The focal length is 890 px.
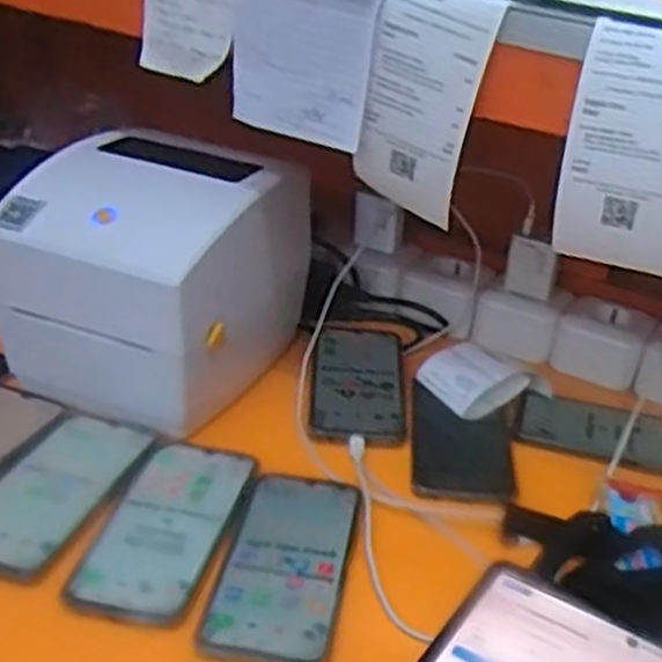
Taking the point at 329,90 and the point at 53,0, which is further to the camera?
the point at 53,0

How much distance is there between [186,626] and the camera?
52.8 centimetres

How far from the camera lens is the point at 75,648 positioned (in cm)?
50.0

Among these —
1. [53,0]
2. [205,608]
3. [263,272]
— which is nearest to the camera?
[205,608]

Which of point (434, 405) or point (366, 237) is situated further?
point (366, 237)

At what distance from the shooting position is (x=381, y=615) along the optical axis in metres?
0.54

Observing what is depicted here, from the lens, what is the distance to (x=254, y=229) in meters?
0.69

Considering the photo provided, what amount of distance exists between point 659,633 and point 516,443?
0.21 meters

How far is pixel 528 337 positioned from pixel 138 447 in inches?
15.07

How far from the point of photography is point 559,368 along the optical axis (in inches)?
32.77

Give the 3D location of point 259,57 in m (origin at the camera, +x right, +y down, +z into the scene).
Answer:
(-0.046, -0.181, 0.646)

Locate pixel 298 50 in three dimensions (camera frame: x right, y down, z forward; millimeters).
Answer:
(-20, -181, 631)

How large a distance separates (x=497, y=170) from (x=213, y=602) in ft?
1.54

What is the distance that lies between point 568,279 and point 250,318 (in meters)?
0.34

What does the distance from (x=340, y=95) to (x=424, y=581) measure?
330mm

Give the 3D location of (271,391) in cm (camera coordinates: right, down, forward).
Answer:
(-4.9, 5.5, 76.2)

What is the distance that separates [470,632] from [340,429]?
0.737 ft

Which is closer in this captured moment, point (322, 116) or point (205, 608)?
point (205, 608)

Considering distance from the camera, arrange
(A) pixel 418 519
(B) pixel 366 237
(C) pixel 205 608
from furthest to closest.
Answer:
(B) pixel 366 237
(A) pixel 418 519
(C) pixel 205 608

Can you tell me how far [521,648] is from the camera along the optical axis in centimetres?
50.7

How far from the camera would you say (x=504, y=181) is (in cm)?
82.4

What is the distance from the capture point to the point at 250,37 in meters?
0.65

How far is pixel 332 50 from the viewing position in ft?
2.03
